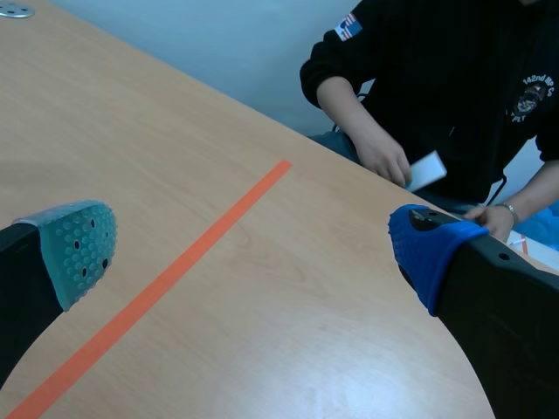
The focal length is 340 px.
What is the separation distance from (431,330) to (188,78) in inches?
24.45

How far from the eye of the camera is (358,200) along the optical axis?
22.08 inches

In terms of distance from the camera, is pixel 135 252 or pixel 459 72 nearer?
pixel 135 252

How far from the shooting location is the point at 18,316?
79 mm

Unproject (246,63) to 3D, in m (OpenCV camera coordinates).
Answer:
(-0.117, -0.440, 1.038)

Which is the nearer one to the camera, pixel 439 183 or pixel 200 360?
pixel 200 360

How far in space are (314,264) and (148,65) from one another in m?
0.54

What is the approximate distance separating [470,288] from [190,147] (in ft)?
1.69

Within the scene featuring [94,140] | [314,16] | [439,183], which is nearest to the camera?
[94,140]

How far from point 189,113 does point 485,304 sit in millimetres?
604

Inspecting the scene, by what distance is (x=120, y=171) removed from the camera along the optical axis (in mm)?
471

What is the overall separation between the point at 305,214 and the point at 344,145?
1.605ft

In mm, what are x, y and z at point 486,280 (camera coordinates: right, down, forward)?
(45, 16, 75)

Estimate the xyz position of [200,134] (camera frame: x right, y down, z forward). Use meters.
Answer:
(-0.141, -0.122, 0.571)

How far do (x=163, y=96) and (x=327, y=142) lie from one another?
481 millimetres

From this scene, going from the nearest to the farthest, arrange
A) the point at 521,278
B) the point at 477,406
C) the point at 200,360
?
the point at 521,278 < the point at 200,360 < the point at 477,406

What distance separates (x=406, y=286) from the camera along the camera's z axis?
461mm

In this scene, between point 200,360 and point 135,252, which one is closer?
point 200,360

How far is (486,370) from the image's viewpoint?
0.251ft

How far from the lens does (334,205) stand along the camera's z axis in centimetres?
53.7

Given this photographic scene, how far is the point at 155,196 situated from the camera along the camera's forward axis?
455 millimetres

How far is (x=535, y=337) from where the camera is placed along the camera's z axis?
0.203 feet

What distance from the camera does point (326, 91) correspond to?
0.74 metres
